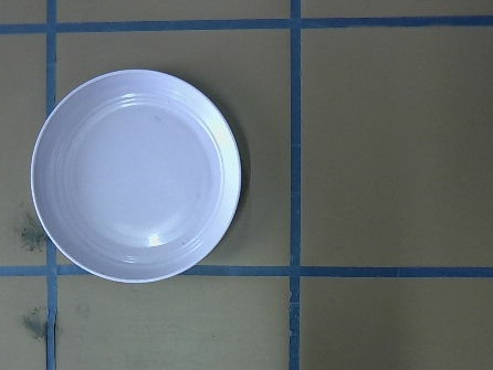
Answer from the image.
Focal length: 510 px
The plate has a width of 0.193 m.
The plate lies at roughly 0.492 m from the camera.
